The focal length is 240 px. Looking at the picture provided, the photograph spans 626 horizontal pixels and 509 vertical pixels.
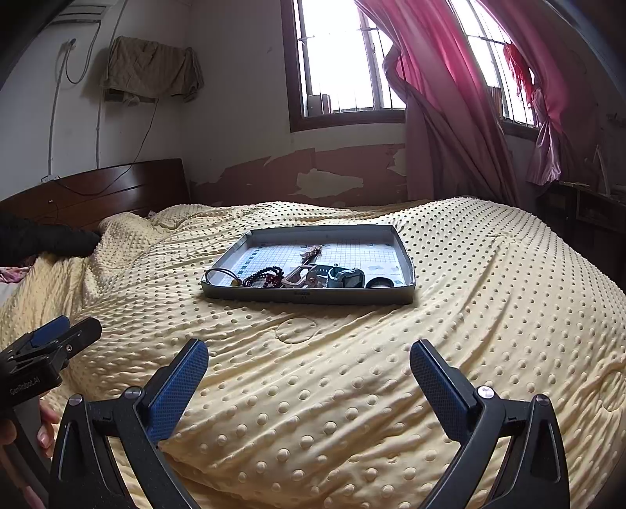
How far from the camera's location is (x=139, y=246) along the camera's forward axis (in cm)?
66.8

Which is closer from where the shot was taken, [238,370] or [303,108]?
[238,370]

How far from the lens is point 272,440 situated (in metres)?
0.162

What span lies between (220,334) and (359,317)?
0.182m

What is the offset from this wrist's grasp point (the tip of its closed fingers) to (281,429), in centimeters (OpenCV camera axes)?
(-2.4, 9.4, 4.1)

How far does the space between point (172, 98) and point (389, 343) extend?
6.492 ft

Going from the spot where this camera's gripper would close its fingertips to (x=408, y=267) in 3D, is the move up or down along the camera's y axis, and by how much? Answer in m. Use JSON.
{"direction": "up", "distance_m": 0.045}

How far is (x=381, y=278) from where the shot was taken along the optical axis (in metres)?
0.384

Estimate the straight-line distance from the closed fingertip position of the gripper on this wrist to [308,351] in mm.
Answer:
144

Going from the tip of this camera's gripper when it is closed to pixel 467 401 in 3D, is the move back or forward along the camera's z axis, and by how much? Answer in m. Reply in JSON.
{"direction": "back", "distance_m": 0.069}

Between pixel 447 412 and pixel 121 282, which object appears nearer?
pixel 447 412

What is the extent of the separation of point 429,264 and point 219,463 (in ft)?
1.411

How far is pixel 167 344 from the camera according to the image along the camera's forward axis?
0.885 feet

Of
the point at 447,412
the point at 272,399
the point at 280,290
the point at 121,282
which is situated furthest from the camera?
the point at 121,282

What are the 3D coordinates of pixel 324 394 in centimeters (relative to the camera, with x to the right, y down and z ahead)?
(1.4, 10.8, 19.6)

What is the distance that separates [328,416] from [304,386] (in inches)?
1.60

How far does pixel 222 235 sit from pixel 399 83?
116.6cm

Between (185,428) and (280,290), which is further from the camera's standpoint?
(280,290)

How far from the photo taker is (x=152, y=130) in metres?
1.141

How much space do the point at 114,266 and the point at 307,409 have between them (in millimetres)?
690

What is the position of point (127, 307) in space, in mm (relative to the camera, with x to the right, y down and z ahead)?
(-327, 61, 341)

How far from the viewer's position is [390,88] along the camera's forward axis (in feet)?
3.129

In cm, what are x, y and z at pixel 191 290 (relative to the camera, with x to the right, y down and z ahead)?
(-21.6, 3.3, 40.9)

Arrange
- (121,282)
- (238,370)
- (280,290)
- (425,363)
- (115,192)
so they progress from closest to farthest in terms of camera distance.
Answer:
(425,363) < (238,370) < (280,290) < (121,282) < (115,192)

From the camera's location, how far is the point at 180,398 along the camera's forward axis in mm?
78

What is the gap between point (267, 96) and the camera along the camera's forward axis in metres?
1.140

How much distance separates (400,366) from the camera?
210mm
